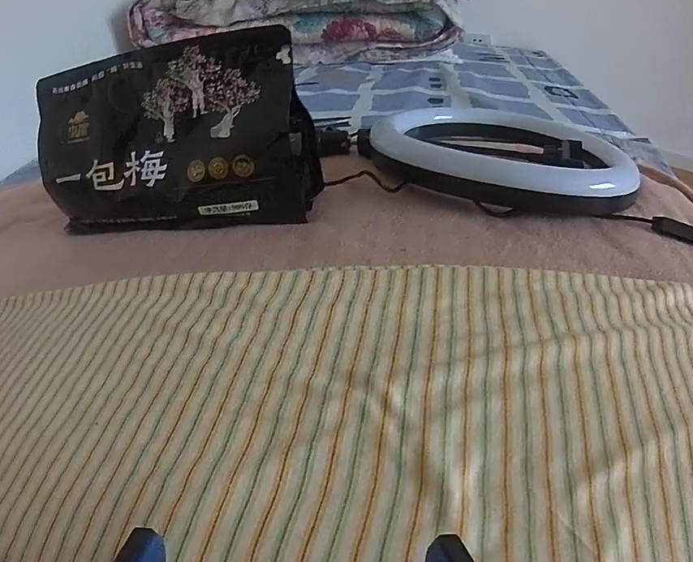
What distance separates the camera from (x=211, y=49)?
32.8cm

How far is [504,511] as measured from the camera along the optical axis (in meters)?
0.17

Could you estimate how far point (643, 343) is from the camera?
0.767ft

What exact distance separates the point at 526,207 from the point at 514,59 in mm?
969

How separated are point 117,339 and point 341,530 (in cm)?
17.8

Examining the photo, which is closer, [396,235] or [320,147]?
[396,235]

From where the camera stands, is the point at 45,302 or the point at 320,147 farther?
the point at 320,147

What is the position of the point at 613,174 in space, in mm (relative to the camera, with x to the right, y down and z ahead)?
(217, -98, 363)

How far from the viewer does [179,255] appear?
34.9 cm

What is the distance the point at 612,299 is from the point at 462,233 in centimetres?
11.4

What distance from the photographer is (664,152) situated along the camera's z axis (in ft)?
4.62

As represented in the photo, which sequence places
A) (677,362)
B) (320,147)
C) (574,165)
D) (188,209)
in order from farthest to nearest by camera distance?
(320,147), (574,165), (188,209), (677,362)

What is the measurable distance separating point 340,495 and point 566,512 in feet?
0.30

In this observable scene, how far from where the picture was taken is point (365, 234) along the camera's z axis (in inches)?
13.73

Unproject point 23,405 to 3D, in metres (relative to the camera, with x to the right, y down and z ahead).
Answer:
(-0.180, 0.061, 0.230)

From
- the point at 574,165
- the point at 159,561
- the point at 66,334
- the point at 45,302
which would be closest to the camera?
the point at 159,561

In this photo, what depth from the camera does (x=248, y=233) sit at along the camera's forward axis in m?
0.37

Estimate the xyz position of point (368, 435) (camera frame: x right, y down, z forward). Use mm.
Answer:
(10, 64, 200)

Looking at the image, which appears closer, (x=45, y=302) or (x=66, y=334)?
(x=66, y=334)

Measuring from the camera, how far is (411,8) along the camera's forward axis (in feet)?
3.09

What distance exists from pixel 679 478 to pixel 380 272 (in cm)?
19.8

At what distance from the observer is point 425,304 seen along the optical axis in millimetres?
273

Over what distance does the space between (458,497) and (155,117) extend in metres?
0.34
